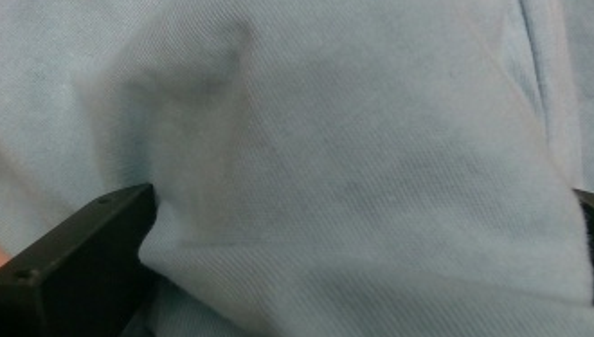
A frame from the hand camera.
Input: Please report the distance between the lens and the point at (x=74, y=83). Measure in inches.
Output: 3.3
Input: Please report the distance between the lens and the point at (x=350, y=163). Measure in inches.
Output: 2.3
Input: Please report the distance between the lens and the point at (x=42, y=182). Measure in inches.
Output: 3.3
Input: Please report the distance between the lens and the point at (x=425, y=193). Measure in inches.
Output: 2.3
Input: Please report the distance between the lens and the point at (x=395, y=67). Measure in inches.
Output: 2.4
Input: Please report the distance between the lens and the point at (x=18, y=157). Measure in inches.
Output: 3.3
